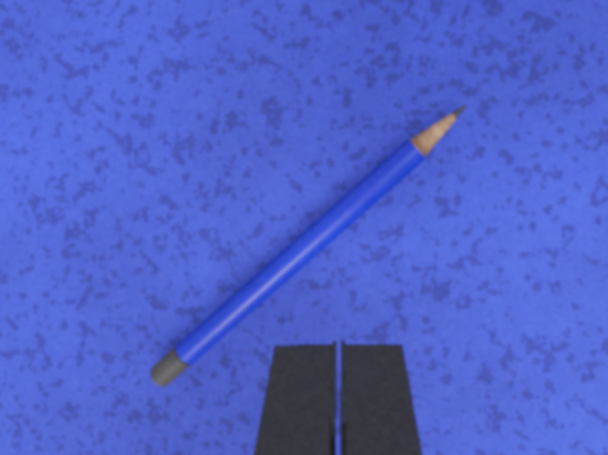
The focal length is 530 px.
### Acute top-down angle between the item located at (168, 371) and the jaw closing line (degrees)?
42 deg

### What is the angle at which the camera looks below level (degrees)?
74 deg

